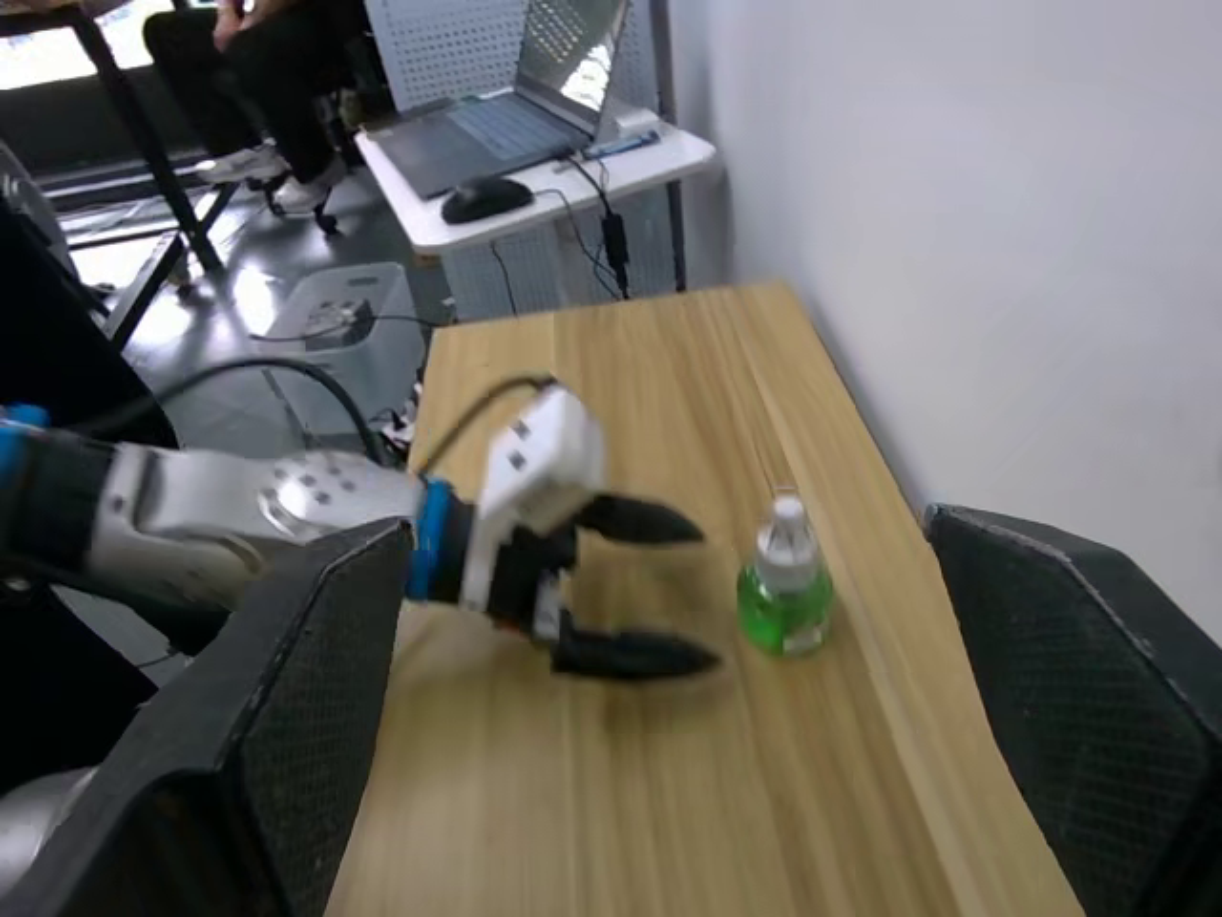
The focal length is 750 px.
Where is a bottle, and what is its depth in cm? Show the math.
Location: (781, 585)
Edges: (739, 574), (829, 574)
Apparent span = 829 − 739 = 90 px
Actual span ≈ 4.0 cm
Distance from the camera = focal length × actual span ÷ apparent span = 750 × 4.0 ÷ 90 = 33.3 cm
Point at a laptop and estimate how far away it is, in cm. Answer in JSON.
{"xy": [516, 115], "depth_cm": 110.7}
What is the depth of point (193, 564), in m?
0.294
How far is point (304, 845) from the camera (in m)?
0.069
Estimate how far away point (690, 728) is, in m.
0.317
